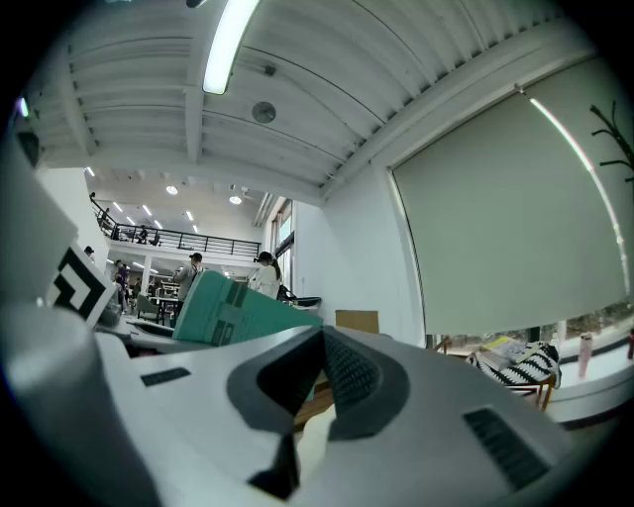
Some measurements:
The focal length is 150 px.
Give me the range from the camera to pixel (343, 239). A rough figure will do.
Around 1.8 meters.
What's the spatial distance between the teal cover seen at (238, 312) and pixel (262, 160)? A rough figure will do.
~2.0 meters
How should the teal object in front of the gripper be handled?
Grasp it gently and securely.
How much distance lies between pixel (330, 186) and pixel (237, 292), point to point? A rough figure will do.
Roughly 2.1 meters in a straight line.
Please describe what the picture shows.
A fisheye view past a grey gripper shows a teal object in a bright white indoor space, with people and a railed upper level in the background and a large pale blind on the right.
